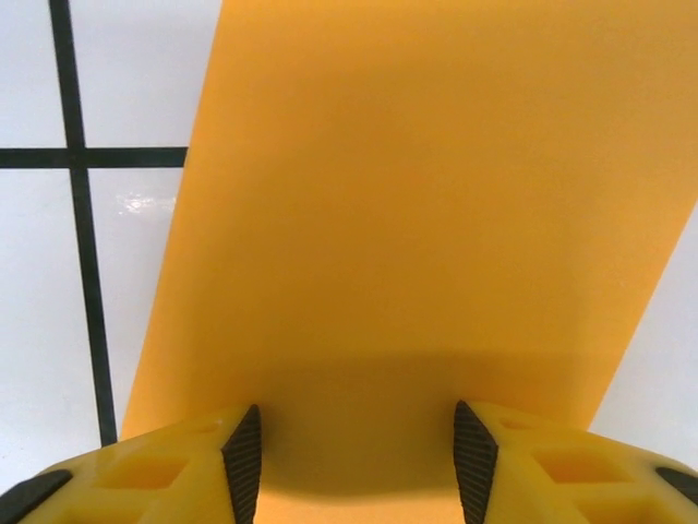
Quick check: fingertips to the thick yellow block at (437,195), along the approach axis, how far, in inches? 0.5 in
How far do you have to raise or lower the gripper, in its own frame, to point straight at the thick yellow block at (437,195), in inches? up: 1.9 in
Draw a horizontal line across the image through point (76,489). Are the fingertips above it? yes
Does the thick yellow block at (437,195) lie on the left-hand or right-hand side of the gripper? right
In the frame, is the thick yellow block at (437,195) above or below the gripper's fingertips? above
